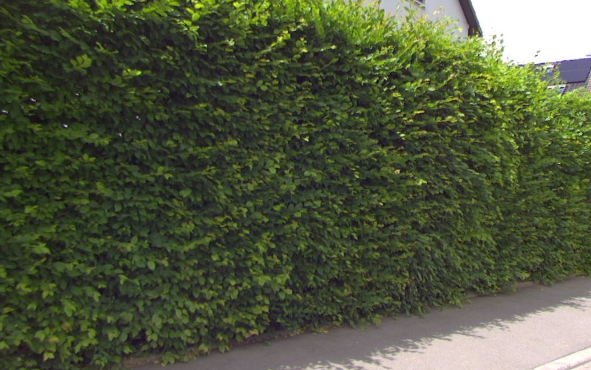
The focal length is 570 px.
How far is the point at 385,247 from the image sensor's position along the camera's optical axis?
20.9 feet

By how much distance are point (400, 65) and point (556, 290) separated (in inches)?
177

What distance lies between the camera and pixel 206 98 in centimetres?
465

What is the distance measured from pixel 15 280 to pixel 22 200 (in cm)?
51

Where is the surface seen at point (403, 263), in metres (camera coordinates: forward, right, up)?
(6.47, 1.22, -0.85)

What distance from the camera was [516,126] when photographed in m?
7.52

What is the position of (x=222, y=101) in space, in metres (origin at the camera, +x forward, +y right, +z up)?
(4.72, -0.60, 0.65)

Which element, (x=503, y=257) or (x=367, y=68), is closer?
(x=367, y=68)

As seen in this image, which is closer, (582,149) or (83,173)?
(83,173)

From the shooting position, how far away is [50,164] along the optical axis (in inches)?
157

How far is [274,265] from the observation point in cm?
520

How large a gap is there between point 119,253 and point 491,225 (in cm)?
527

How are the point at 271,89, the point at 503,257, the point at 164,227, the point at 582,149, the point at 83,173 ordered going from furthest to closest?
the point at 582,149 → the point at 503,257 → the point at 271,89 → the point at 164,227 → the point at 83,173

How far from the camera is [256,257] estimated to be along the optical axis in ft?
16.2

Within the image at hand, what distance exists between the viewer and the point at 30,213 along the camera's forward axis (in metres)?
3.92

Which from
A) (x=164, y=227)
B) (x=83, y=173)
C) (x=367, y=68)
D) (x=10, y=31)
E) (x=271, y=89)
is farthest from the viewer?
(x=367, y=68)

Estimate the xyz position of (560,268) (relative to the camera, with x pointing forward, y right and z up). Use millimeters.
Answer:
(9447, 4334, -1314)

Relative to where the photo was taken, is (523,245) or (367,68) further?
(523,245)

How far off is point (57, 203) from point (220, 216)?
130 cm

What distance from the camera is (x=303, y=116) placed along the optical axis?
17.4 ft

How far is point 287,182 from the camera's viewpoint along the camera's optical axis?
5.19 m

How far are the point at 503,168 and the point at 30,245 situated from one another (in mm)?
5985

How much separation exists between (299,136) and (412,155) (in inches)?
58.1
